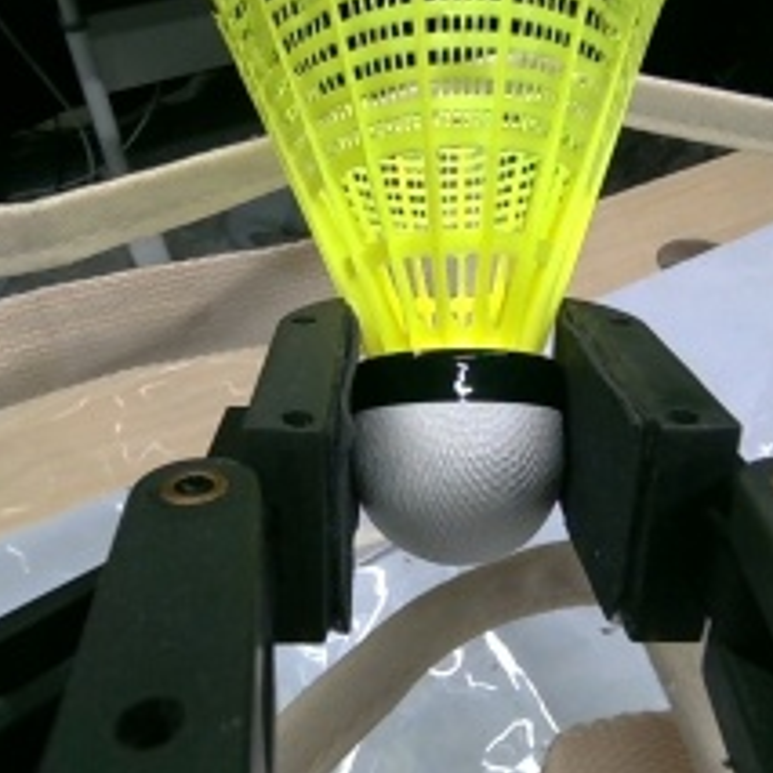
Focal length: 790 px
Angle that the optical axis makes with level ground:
45°
